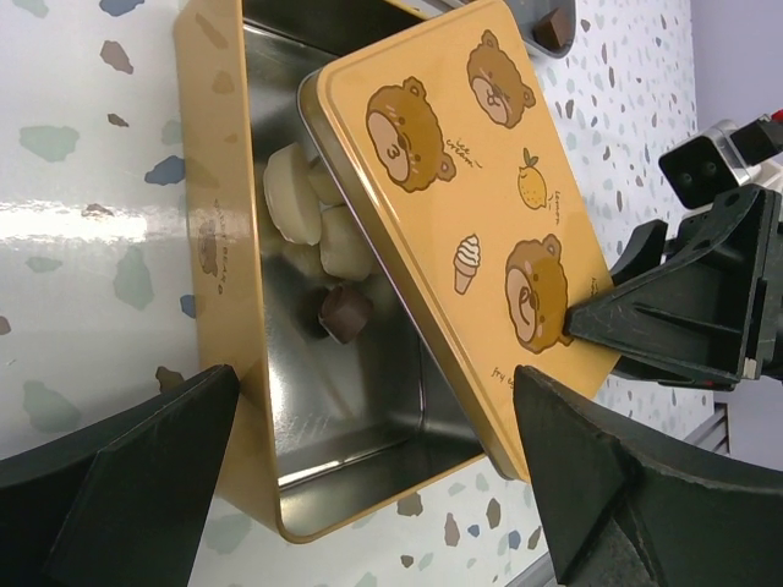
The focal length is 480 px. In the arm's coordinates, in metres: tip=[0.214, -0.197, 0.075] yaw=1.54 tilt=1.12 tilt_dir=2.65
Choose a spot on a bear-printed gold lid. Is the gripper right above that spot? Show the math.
Bear-printed gold lid: pixel (431, 125)
Spot straight below the gripper: (272, 368)
Error right in the image ≈ 0.026 m
Error up in the image ≈ 0.090 m
Image right, in the arm's axes = (cos(yaw), sin(yaw)) = (cos(1.54), sin(1.54)) = (0.031, 1.000)
Image up, in the arm's axes = (-sin(yaw), cos(yaw)) = (-1.000, 0.031)
Move = error right × image right + error up × image up = 0.026 × (0.031, 1.000) + 0.090 × (-1.000, 0.031) = (-0.089, 0.029) m
Target = tip + move = (0.214, -0.197) + (-0.089, 0.029) = (0.125, -0.168) m
Length of the move = √((-0.089)² + 0.029²) = 0.094 m
Lined up (within 0.02 m)? 0.094 ≥ 0.02, so no
